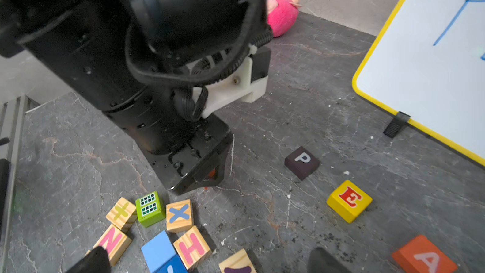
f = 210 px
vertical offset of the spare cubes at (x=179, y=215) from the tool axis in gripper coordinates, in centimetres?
The gripper should go 9.4 cm down.

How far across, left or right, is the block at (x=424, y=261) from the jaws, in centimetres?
Something like 18.5 cm right.

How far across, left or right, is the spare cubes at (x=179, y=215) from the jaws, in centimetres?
Something like 3.9 cm left.

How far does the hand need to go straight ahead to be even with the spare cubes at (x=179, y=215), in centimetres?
I'd say 11.5 cm.

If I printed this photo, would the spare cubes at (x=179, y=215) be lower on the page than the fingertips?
No.

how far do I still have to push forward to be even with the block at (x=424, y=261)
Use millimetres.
About 55 mm, forward only.

